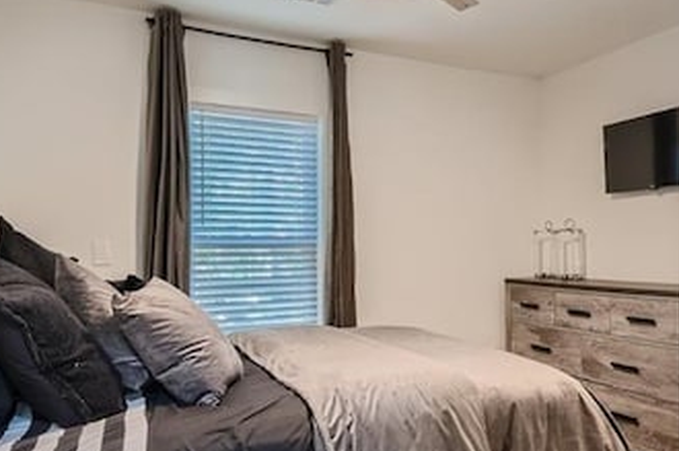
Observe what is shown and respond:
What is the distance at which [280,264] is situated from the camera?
3939 mm

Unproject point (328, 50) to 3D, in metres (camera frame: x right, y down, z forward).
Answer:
(-0.05, -1.13, 3.98)

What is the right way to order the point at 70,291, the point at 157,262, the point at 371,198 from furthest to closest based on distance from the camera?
the point at 371,198, the point at 157,262, the point at 70,291

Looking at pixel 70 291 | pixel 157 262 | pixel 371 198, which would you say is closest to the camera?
pixel 70 291

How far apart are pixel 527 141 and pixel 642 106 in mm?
1060

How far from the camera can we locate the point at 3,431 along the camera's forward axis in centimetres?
172

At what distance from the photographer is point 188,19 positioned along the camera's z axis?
3.67 meters

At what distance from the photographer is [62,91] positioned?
3485 mm

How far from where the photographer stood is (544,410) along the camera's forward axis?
1.90 m

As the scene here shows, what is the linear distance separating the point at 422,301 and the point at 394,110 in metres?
1.37

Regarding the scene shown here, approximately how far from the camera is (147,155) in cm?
359

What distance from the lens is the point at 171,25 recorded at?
139 inches

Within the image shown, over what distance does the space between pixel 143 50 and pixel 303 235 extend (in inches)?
55.4

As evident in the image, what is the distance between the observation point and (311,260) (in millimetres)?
4004

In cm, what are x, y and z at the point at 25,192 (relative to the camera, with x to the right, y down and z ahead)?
(-159, -16, 341)

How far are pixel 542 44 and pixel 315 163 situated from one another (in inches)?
66.2

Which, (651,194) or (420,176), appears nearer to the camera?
(651,194)

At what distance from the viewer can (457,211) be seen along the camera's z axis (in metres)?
4.36

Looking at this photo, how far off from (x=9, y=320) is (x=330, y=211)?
2.40 meters

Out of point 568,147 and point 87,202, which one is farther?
point 568,147

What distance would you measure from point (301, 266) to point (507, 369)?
2.10 m

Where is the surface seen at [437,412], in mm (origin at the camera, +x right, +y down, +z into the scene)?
(307, 577, 1798)
